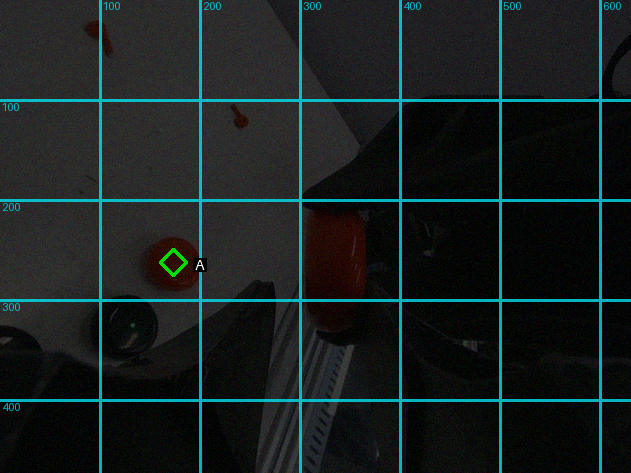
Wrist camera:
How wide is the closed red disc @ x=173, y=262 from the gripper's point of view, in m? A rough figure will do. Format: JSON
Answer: {"value_m": 0.05}
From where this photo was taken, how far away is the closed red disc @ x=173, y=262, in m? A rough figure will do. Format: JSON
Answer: {"value_m": 0.33}
